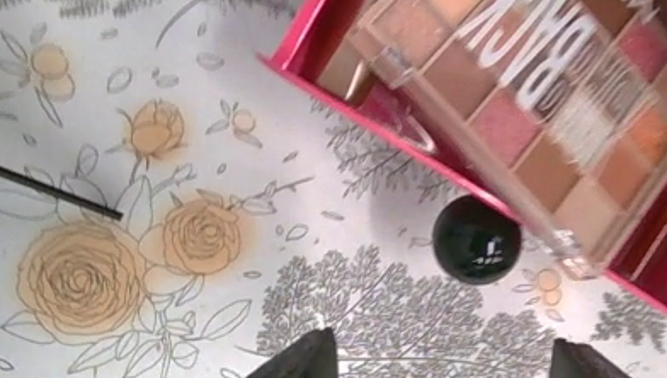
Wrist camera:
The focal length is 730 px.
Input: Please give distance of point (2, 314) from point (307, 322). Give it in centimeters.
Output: 10.0 centimeters
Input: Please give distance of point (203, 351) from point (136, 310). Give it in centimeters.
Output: 2.7 centimeters
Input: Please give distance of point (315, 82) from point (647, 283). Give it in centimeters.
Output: 14.4 centimeters
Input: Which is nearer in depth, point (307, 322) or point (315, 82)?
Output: point (315, 82)
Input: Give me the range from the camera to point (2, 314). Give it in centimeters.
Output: 25.4 centimeters
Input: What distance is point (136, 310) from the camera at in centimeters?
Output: 26.3 centimeters
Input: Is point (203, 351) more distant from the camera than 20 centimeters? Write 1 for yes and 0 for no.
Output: 1
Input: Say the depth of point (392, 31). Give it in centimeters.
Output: 20.4 centimeters
